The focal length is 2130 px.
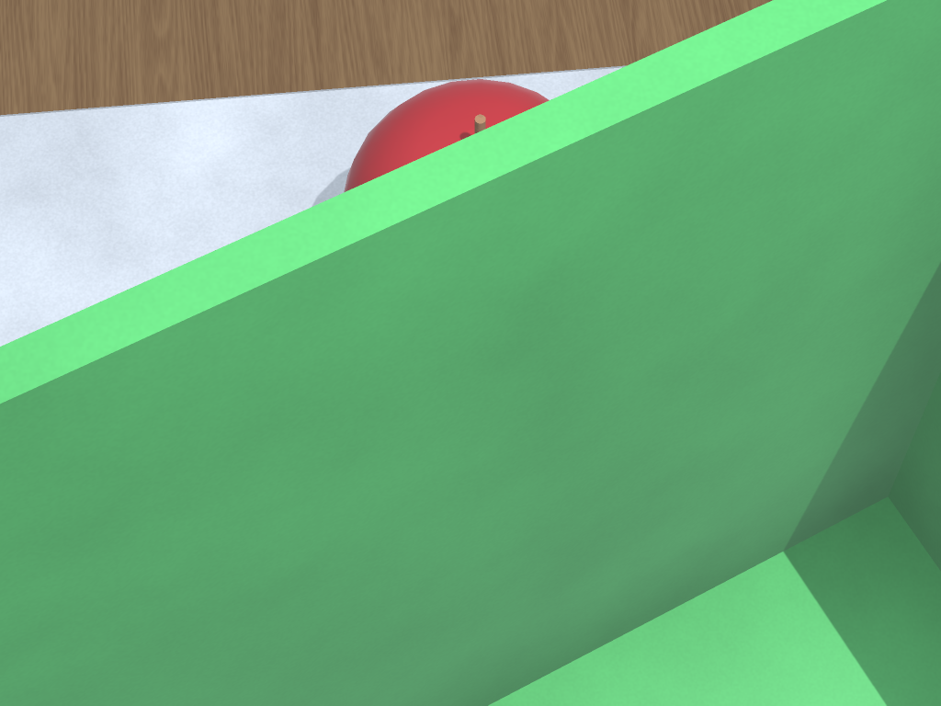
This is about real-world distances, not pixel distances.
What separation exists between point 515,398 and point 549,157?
0.07 meters

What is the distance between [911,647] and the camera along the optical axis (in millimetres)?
491

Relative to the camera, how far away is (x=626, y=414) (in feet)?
1.26

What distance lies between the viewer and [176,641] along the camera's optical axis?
36.6 centimetres

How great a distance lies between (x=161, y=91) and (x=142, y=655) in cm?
108.0

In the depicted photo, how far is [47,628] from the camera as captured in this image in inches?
13.22

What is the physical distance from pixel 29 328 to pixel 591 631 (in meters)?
0.16

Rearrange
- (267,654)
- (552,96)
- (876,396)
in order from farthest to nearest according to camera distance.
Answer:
1. (552,96)
2. (876,396)
3. (267,654)

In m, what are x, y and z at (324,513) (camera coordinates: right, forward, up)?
(-0.024, 0.354, -0.027)

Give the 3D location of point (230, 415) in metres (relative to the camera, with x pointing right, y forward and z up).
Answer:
(-0.035, 0.309, -0.009)

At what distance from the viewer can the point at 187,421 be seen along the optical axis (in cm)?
30.5

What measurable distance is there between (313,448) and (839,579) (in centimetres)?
20.4

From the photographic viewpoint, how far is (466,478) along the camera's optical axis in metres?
0.37

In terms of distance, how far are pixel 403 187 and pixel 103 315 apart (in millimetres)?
45

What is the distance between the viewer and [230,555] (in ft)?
1.14

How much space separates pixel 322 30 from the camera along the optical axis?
143.5cm

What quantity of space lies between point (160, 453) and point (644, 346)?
9.5cm

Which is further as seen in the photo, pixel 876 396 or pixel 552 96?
pixel 552 96

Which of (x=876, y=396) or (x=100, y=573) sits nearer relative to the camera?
(x=100, y=573)

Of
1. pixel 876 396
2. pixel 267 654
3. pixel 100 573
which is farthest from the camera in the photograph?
pixel 876 396

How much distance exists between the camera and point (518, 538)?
16.07 inches

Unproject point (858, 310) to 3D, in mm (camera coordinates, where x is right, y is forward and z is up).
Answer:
(73, 402, 8)
